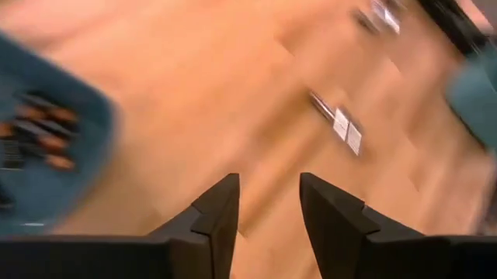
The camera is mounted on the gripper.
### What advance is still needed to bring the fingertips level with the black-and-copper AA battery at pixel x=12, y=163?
About 12.1cm.

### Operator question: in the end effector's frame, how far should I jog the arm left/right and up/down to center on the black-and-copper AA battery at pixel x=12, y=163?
Left: 23.9cm, down: 4.6cm.

